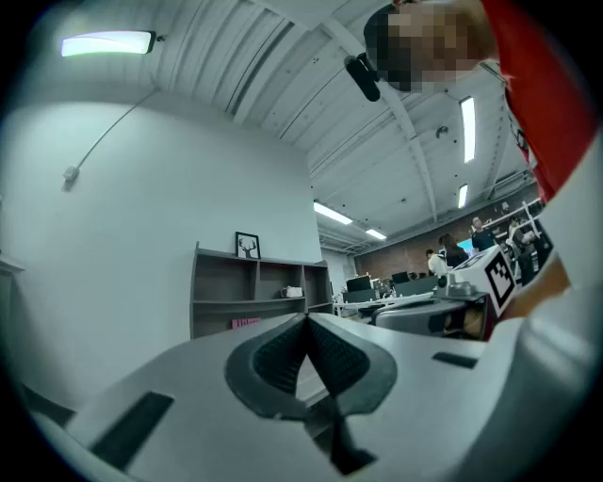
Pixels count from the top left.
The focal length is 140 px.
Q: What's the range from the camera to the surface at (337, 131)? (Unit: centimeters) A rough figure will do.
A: 155
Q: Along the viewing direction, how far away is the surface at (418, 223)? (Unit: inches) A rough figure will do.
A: 149
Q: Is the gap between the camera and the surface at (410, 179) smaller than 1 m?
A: no
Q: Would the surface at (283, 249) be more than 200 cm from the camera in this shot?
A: no
